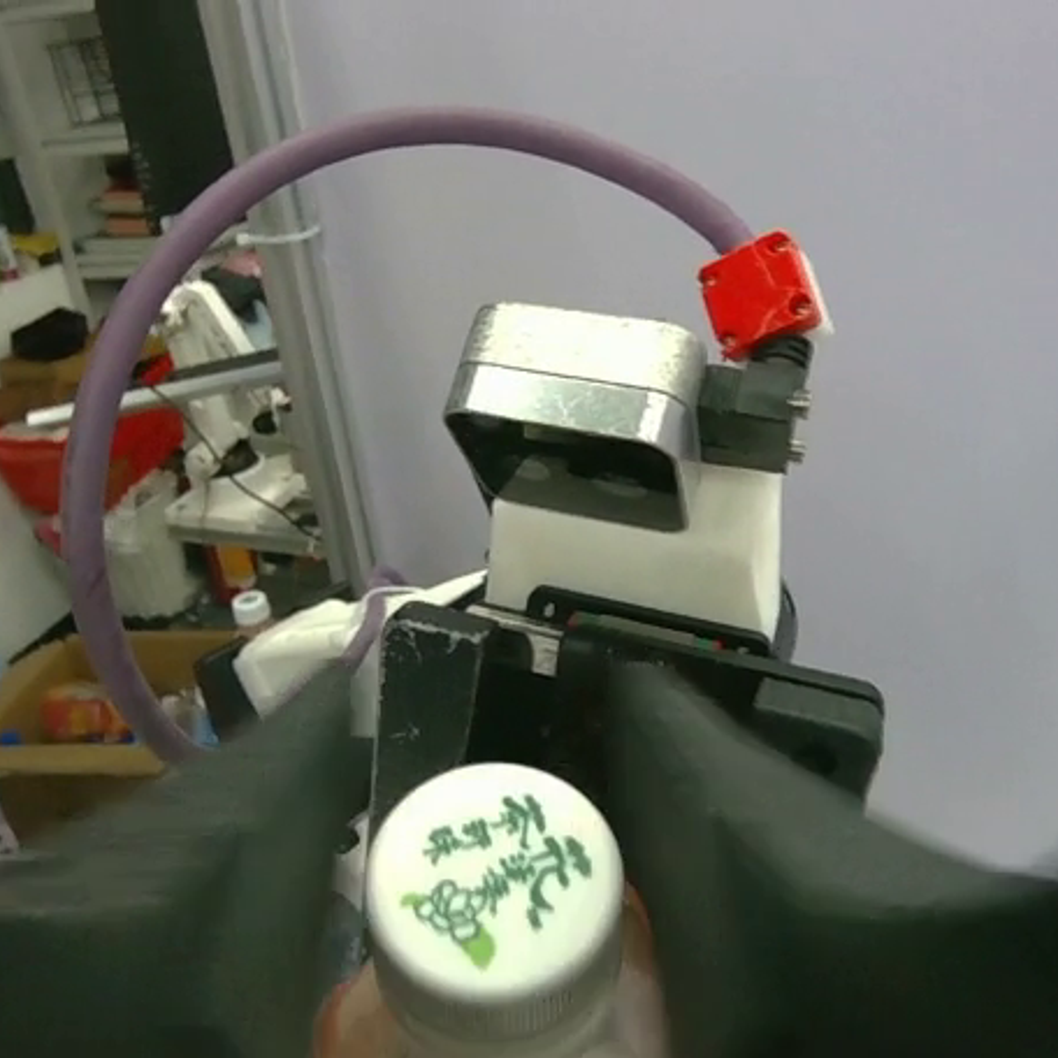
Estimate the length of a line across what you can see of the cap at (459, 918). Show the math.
Actual size ~ 2.8 cm
Endpoints: (367, 915), (619, 925)
Size in the image = sqrt((619 - 367)**2 + (925 - 915)**2) = 252 px
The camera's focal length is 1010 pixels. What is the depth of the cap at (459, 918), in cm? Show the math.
Depth = focal length * actual size / size in the image = 1010 * 2.8 / 252 = 11.2 cm
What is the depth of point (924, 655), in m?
0.621
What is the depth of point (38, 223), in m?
2.653
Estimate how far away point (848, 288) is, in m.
0.530
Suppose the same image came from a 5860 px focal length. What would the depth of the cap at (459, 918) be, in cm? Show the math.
Depth = focal length * actual size / size in the image = 5860 * 2.8 / 252 = 65.1 cm
